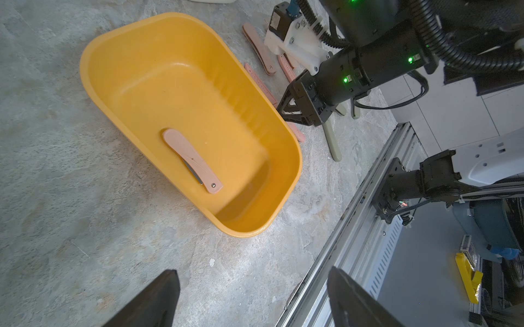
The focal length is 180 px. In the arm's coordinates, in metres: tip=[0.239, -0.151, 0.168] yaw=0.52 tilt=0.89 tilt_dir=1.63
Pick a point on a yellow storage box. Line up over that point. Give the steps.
Yellow storage box: at (85, 56)
Spot straight below the gripper: (194, 249)
Gap right in the picture ≈ -0.121 m
Gap up in the picture ≈ 0.158 m
Picture right, in the arm's axes = (cos(yaw), sin(yaw)) = (cos(0.52), sin(0.52)) = (0.868, 0.497)
Picture up, in the arm's axes = (-sin(yaw), cos(yaw)) = (-0.497, 0.868)
Move = gap right × picture right + gap up × picture up = -0.121 × (0.868, 0.497) + 0.158 × (-0.497, 0.868) = (-0.184, 0.077) m
New position = tip + move = (0.239, -0.151) + (-0.184, 0.077) = (0.055, -0.074) m
Distance to move = √((-0.184)² + 0.077²) = 0.199 m
Already lined up (within 0.02 m)? 0.199 ≥ 0.02, so no
